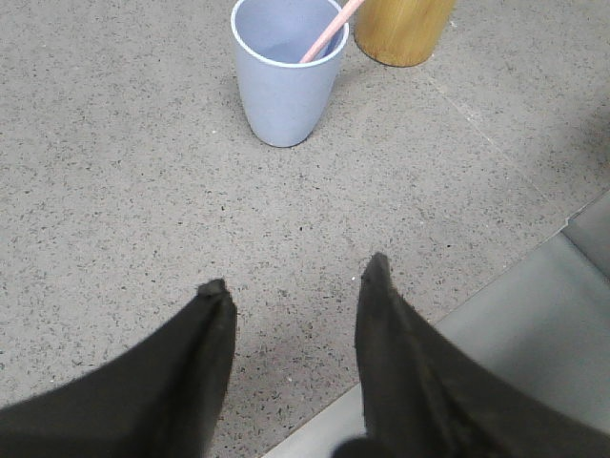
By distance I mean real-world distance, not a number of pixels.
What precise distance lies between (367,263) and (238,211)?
0.105m

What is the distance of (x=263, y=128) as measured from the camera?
0.367 m

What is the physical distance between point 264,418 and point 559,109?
0.379 metres

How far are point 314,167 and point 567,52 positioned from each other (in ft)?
1.013

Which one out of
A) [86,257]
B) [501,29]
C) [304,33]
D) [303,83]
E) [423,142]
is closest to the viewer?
[303,83]

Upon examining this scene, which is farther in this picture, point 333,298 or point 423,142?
point 423,142

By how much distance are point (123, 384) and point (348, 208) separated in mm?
307

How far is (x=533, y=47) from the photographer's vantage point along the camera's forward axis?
1.589ft

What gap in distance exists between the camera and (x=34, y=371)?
0.955 feet

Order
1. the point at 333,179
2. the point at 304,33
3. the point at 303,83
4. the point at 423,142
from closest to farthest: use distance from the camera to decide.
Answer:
the point at 303,83 < the point at 304,33 < the point at 333,179 < the point at 423,142

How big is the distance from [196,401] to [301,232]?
0.889ft

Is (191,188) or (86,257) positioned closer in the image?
(86,257)

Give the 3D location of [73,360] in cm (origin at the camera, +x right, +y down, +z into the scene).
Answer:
(-14.6, 9.6, 29.7)

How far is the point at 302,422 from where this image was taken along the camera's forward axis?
0.962 feet

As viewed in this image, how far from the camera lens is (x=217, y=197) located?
0.363m

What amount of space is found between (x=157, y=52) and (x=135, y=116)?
76mm

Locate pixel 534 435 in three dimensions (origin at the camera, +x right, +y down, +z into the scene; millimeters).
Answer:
(30, 29, 61)

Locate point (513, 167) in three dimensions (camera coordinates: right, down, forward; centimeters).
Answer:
(17.9, -3.5, 40.6)

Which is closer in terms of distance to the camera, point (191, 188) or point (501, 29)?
point (191, 188)

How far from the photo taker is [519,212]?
15.13 inches

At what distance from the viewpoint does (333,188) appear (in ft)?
1.237

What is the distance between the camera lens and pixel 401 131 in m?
0.413

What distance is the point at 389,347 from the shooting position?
100mm
